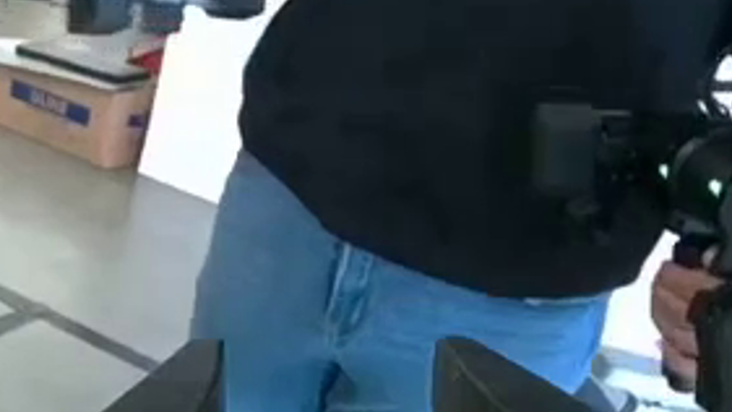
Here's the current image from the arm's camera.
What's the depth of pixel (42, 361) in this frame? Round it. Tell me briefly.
About 200 cm from the camera.
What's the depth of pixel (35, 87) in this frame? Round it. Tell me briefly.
About 349 cm from the camera.
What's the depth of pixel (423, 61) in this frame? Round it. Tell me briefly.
About 60 cm from the camera.
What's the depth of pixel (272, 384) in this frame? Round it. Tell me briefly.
About 70 cm from the camera.
